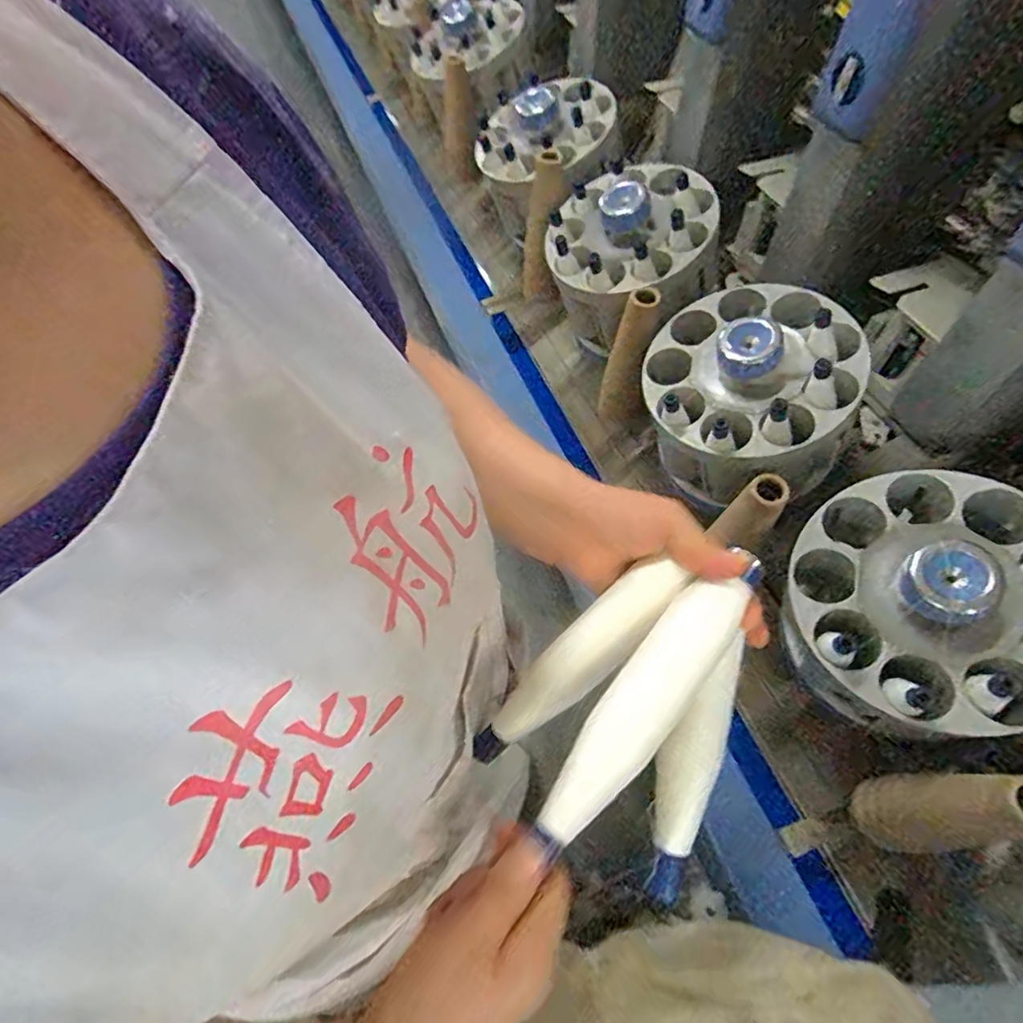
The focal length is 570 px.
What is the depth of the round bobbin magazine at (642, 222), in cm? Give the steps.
Edges: (547, 231), (719, 231)
Physical span ≈ 25.9 cm
Span in the image = 719 - 547 = 172 px
Distance = focal length · physical span / span in the image = 570 · 25.9 / 172 = 85.8 cm
